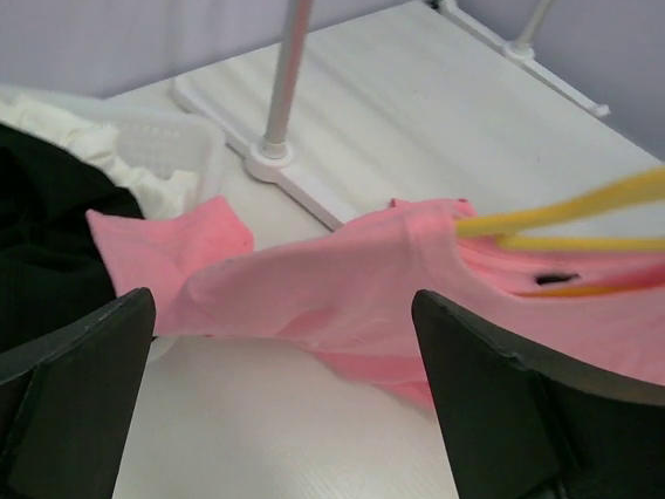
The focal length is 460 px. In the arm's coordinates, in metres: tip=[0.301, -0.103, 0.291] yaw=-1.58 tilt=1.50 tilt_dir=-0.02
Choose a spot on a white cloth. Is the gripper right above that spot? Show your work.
White cloth: at (91, 141)
Where the gripper would land: (245, 467)
Offset right in the picture: about -0.159 m
Offset up in the picture: about 0.241 m
Picture right, in the arm's axes = (cos(yaw), sin(yaw)) = (cos(-1.58), sin(-1.58)) = (-0.009, -1.000)
Picture up, in the arm's axes = (-sin(yaw), cos(yaw)) = (1.000, -0.009)
Move = offset right * picture right + offset up * picture up = -0.159 * (-0.009, -1.000) + 0.241 * (1.000, -0.009) = (0.242, 0.157) m
Target = tip + move = (0.301, -0.103) + (0.242, 0.157) = (0.543, 0.054) m
Distance to move = sqrt(0.242^2 + 0.157^2) = 0.288 m
Lined up (within 0.02 m)? 0.288 >= 0.02, so no
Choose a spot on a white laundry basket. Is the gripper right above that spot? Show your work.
White laundry basket: at (162, 141)
Where the gripper would land: (245, 467)
Offset right in the picture: about -0.108 m
Offset up in the picture: about 0.287 m
Picture right, in the arm's axes = (cos(yaw), sin(yaw)) = (cos(-1.58), sin(-1.58)) = (-0.009, -1.000)
Picture up, in the arm's axes = (-sin(yaw), cos(yaw)) = (1.000, -0.009)
Move = offset right * picture right + offset up * picture up = -0.108 * (-0.009, -1.000) + 0.287 * (1.000, -0.009) = (0.288, 0.105) m
Target = tip + move = (0.301, -0.103) + (0.288, 0.105) = (0.589, 0.002) m
Distance to move = sqrt(0.288^2 + 0.105^2) = 0.307 m
Lined up (within 0.02 m)? 0.307 >= 0.02, so no
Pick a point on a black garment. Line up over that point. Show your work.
Black garment: at (11, 268)
Where the gripper would land: (245, 467)
Offset right in the picture: about -0.152 m
Offset up in the picture: about 0.073 m
Picture right, in the arm's axes = (cos(yaw), sin(yaw)) = (cos(-1.58), sin(-1.58)) = (-0.009, -1.000)
Picture up, in the arm's axes = (-sin(yaw), cos(yaw)) = (1.000, -0.009)
Move = offset right * picture right + offset up * picture up = -0.152 * (-0.009, -1.000) + 0.073 * (1.000, -0.009) = (0.074, 0.151) m
Target = tip + move = (0.301, -0.103) + (0.074, 0.151) = (0.375, 0.048) m
Distance to move = sqrt(0.074^2 + 0.151^2) = 0.168 m
Lined up to begin with (within 0.02 m)? 0.168 >= 0.02, so no
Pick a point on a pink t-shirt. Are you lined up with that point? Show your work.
Pink t-shirt: at (333, 295)
Where the gripper would land: (245, 467)
Offset right in the picture: about 0.032 m
Offset up in the picture: about 0.045 m
Picture right, in the arm's axes = (cos(yaw), sin(yaw)) = (cos(-1.58), sin(-1.58)) = (-0.009, -1.000)
Picture up, in the arm's axes = (-sin(yaw), cos(yaw)) = (1.000, -0.009)
Move = offset right * picture right + offset up * picture up = 0.032 * (-0.009, -1.000) + 0.045 * (1.000, -0.009) = (0.045, -0.032) m
Target = tip + move = (0.301, -0.103) + (0.045, -0.032) = (0.346, -0.135) m
Distance to move = sqrt(0.045^2 + (-0.032)^2) = 0.055 m
Lined up (within 0.02 m)? 0.055 >= 0.02, so no
